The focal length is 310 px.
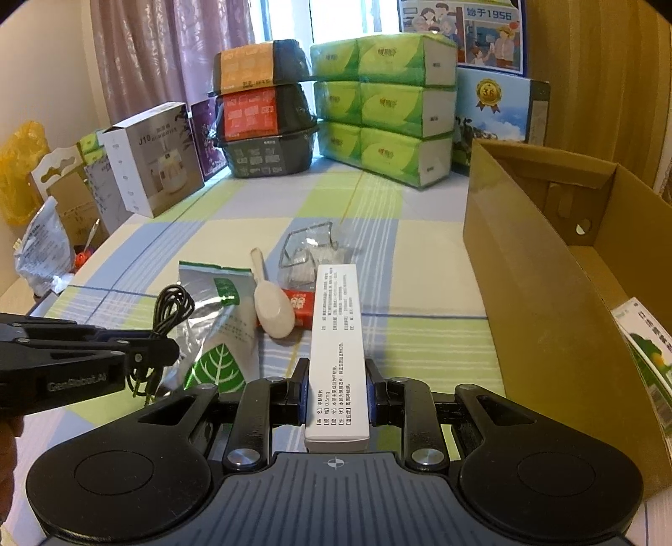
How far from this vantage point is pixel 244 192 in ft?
1.718

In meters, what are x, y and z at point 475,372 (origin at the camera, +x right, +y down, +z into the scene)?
(0.112, 0.066, 0.229)

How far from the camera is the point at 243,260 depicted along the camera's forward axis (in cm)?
37.1

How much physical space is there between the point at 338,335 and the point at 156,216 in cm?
50.9

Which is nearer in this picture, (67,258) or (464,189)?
(464,189)

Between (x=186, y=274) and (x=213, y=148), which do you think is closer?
(x=186, y=274)

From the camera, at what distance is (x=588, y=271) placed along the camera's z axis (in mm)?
297

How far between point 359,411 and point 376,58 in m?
0.490

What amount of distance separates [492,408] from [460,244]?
12.33 inches

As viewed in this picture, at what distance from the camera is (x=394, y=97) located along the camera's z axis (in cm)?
40.7

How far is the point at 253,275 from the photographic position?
13.61 inches

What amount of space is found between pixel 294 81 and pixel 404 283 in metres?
0.399

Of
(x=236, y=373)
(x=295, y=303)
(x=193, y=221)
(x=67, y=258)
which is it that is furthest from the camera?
(x=67, y=258)

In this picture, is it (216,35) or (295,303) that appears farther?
(216,35)

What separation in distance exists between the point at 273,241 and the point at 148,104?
1.613 m

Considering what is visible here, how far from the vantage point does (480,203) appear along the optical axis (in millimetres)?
277

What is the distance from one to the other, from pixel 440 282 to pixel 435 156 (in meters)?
0.253

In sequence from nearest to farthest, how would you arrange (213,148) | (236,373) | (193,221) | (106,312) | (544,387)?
1. (544,387)
2. (236,373)
3. (106,312)
4. (193,221)
5. (213,148)

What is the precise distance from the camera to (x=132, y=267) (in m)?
0.387

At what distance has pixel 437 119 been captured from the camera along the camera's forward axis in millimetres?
412

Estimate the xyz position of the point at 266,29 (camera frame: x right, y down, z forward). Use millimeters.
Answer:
(-349, -1331, 1168)

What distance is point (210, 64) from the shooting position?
113.7 centimetres

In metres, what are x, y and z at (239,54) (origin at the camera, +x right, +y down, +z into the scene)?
(-0.166, -0.410, 0.415)
